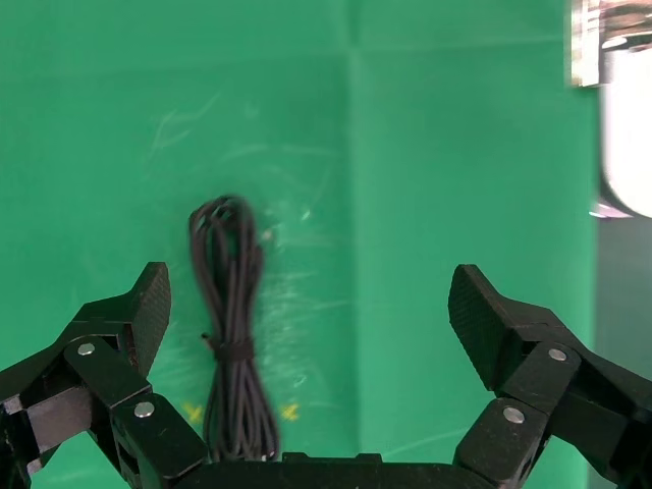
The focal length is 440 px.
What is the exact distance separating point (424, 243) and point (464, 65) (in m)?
0.103

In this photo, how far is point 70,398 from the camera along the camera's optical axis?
96 millimetres

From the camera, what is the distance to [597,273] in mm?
270

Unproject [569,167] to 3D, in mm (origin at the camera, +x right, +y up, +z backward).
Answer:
(138, 44, -265)

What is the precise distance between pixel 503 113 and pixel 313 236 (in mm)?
129

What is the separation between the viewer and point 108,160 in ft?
0.833

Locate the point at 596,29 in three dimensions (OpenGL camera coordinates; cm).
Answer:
(14.8, 11.9, -25.8)

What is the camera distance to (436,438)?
27.5cm

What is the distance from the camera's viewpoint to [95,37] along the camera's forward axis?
0.249 meters

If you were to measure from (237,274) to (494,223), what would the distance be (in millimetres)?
152

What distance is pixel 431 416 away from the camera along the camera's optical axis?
0.899 feet

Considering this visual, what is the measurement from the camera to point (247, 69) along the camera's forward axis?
10.00 inches

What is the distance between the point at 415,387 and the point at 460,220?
0.104 metres

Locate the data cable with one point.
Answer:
(233, 326)

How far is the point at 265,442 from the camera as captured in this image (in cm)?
26.0
